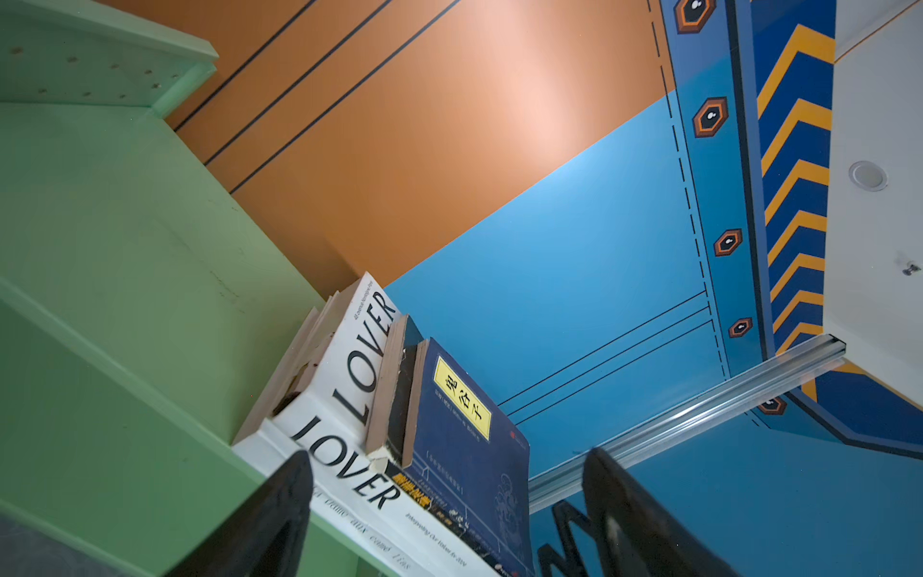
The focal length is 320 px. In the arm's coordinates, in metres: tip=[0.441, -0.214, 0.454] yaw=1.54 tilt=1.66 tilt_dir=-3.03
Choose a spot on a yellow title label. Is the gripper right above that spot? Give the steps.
Yellow title label: at (447, 379)
Spot straight below the gripper: below the picture
Offset right in the picture ≈ 0.083 m
Offset up in the picture ≈ 0.199 m
Picture right, in the arm's axes = (cos(yaw), sin(yaw)) = (cos(1.54), sin(1.54)) = (0.031, 1.000)
Picture up, in the arm's axes = (-sin(yaw), cos(yaw)) = (-1.000, 0.031)
Move = offset right × picture right + offset up × picture up = 0.083 × (0.031, 1.000) + 0.199 × (-1.000, 0.031) = (-0.196, 0.089) m
Target = tip + move = (0.441, -0.214) + (-0.196, 0.089) = (0.245, -0.125) m
Distance to move = √((-0.196)² + 0.089²) = 0.215 m
Lined up (within 0.02 m)? 0.215 ≥ 0.02, so no
